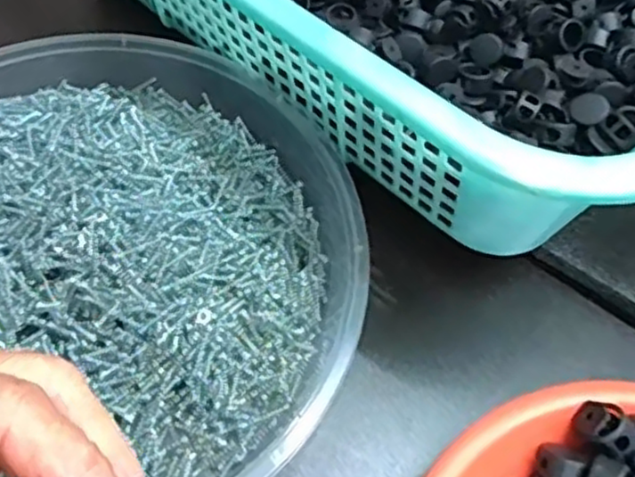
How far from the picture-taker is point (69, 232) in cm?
28.3

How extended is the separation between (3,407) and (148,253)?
118 mm

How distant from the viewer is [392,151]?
292 mm

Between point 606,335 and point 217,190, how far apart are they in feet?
0.614

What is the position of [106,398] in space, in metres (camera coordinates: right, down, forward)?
(-0.081, 0.060, 0.268)

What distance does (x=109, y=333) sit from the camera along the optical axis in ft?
0.901

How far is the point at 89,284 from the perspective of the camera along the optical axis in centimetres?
27.3

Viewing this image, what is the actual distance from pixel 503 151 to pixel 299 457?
0.464ft

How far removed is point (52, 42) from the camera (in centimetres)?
33.3

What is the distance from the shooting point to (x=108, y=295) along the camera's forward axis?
0.889ft

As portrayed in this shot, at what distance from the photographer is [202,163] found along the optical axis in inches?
12.21

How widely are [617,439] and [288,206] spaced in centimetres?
15.7

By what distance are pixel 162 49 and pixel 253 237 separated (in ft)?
0.375

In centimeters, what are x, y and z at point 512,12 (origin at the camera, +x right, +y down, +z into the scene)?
(10.3, -12.2, 36.1)

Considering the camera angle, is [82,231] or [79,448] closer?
[79,448]

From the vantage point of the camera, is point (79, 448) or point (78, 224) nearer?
point (79, 448)

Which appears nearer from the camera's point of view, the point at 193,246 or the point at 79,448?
the point at 79,448

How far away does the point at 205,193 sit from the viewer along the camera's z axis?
0.305 metres

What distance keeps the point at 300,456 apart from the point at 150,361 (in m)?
0.069

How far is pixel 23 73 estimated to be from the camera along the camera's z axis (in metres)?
0.334

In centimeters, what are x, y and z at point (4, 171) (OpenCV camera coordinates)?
(-14.4, -3.1, 30.2)
